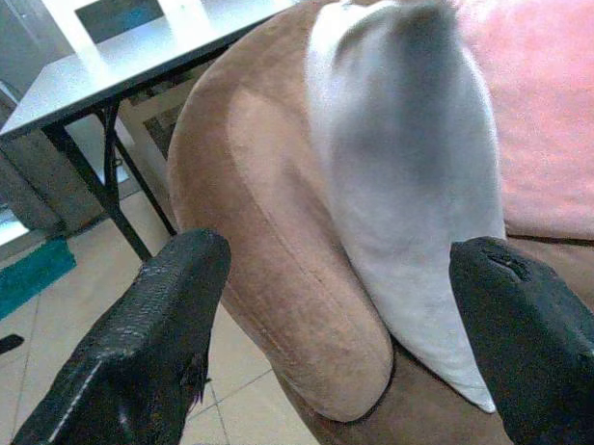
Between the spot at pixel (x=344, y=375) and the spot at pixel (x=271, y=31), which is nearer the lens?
The spot at pixel (x=344, y=375).
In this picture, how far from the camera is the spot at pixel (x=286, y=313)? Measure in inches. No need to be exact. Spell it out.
Sixteen inches.
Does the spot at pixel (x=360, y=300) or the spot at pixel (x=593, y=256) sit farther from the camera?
The spot at pixel (x=593, y=256).
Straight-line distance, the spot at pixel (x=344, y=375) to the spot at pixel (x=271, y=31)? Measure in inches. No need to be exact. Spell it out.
Twenty-two inches.
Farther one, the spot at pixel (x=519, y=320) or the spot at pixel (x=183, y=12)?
The spot at pixel (x=183, y=12).
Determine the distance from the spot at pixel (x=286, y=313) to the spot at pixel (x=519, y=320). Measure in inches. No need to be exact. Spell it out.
Fourteen inches.
